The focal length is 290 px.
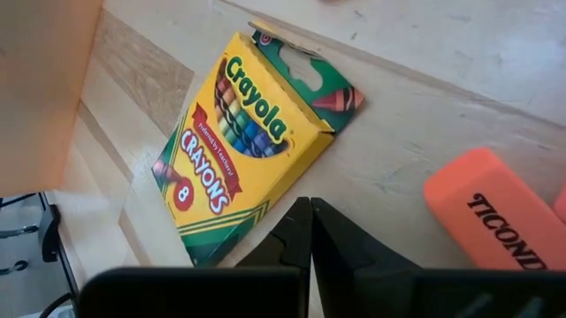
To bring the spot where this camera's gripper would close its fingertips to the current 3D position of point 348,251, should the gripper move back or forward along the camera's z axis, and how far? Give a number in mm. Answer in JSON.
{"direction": "back", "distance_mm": 44}

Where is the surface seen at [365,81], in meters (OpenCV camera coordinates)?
(0.031, -0.030, 0.108)

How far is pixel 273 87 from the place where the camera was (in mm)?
113

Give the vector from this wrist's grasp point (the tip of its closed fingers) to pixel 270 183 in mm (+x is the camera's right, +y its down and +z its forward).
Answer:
(-15, -10, 4)

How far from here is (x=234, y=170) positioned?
0.404 ft

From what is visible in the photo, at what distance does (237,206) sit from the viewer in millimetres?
123

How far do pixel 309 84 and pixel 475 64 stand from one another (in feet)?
0.183

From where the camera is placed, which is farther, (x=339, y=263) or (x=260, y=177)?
(x=260, y=177)

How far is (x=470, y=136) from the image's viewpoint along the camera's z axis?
0.288ft

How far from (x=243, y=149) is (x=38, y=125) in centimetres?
31.3

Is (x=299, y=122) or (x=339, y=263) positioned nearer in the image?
(x=339, y=263)

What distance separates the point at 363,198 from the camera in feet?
0.354

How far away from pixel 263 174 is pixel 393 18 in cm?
7.5

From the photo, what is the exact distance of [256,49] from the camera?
127 mm

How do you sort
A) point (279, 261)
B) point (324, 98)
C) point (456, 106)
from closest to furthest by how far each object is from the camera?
point (279, 261)
point (456, 106)
point (324, 98)

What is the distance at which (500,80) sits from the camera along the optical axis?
8.3 cm

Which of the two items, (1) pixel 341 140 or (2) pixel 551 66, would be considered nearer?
(2) pixel 551 66

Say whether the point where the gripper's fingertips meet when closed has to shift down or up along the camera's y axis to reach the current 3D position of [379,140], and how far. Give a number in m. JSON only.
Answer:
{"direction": "up", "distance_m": 0.026}

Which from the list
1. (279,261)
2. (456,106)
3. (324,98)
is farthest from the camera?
(324,98)

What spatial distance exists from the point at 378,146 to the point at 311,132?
0.082 ft

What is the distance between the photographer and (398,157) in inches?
3.96

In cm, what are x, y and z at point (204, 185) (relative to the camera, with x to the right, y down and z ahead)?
(-3.7, 1.2, 13.5)

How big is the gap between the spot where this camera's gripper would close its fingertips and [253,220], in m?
0.029

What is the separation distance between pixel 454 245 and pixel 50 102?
38.1cm

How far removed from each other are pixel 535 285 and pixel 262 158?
3.57 inches

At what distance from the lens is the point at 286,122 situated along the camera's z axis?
0.108m

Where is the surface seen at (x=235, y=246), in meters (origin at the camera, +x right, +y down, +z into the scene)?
(-0.022, 0.040, 0.135)
